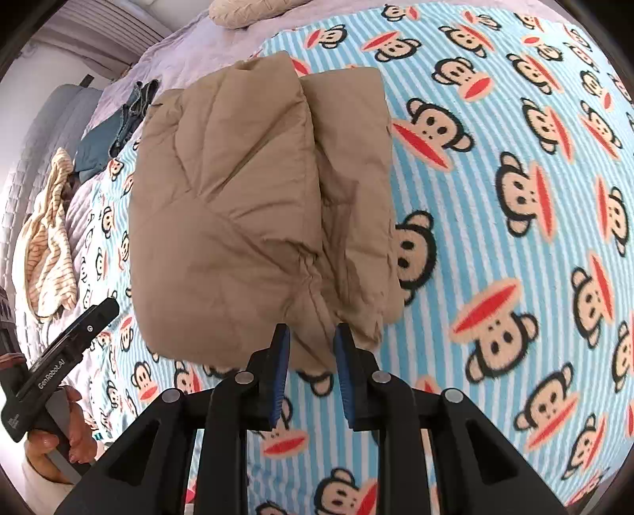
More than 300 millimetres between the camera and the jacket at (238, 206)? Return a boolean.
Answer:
false
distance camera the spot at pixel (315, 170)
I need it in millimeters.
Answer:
150 millimetres
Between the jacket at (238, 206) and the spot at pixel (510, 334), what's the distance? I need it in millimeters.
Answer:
231 millimetres
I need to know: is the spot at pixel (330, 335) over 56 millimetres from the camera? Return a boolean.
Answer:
true
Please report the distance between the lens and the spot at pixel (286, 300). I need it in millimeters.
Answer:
148 millimetres
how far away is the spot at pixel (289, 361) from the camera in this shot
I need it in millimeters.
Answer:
141 millimetres
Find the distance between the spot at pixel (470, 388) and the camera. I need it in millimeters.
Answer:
151 millimetres
